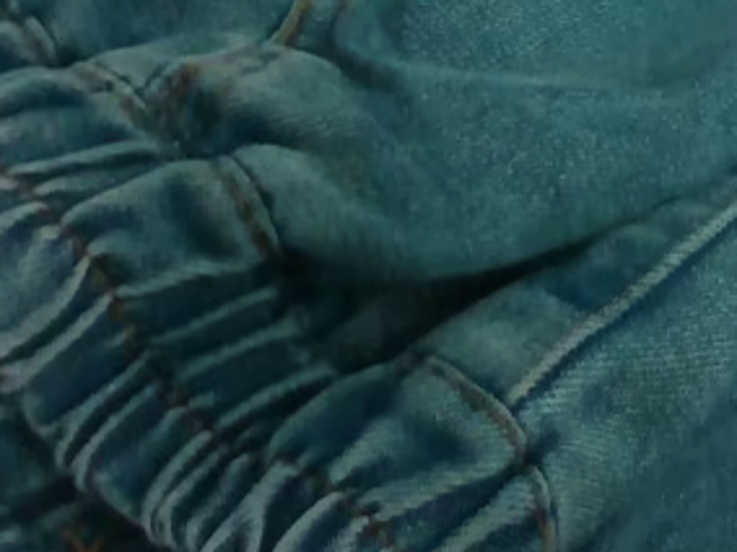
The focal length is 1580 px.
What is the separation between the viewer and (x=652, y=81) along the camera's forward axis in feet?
0.910

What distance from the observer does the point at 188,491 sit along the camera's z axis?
0.205m

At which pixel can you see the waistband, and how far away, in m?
(37,410), 0.203 m

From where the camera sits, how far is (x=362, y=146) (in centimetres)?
23.3

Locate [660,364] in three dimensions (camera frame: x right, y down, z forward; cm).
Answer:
(4.4, 1.3, 23.9)

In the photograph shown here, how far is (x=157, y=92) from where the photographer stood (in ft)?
0.760

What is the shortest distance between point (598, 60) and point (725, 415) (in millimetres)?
77

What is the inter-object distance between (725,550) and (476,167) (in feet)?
0.226

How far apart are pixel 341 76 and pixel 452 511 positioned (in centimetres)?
7.4

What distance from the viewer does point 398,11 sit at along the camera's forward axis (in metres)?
0.275

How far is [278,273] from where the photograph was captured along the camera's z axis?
0.221m

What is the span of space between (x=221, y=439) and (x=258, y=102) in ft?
0.173

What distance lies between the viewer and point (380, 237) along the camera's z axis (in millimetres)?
227

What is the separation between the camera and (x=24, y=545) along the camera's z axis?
0.202 meters

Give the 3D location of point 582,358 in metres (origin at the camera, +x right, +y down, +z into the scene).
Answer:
(0.031, 0.012, 0.231)
